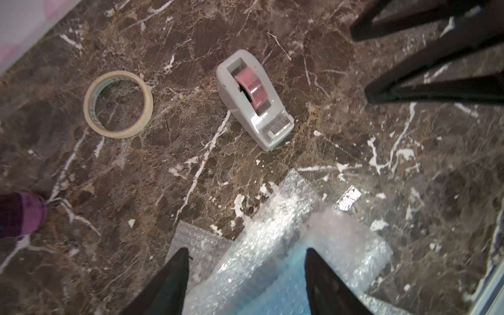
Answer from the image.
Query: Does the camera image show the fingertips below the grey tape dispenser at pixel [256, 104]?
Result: yes
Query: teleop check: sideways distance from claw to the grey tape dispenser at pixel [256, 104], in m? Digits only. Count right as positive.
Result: +0.012
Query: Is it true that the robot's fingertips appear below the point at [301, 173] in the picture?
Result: yes
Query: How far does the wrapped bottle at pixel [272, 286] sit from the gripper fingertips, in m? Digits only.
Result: 0.181
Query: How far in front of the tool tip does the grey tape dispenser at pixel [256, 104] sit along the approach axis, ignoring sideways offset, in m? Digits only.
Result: 0.153
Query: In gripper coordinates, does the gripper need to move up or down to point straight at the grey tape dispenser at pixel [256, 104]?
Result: up
